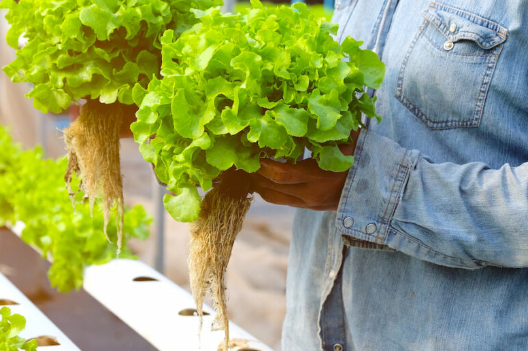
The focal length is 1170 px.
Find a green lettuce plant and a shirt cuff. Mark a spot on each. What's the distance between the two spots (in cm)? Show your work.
Green lettuce plant: at (250, 98), depth ~ 121.9 cm
Shirt cuff: at (373, 187), depth ~ 129.3 cm
Gap across the image ~ 16.7 cm
Depth gap = 129.3 - 121.9 = 7.4 cm
Total distance = sqrt(gap across the image**2 + depth gap**2) = sqrt(16.7**2 + 7.4**2) = 18.3 cm
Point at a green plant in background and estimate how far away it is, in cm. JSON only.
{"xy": [96, 51], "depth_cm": 144.4}
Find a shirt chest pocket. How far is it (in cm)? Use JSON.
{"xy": [450, 66], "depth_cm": 134.9}
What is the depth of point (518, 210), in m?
1.267
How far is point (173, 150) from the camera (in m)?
1.254
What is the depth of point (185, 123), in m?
1.214
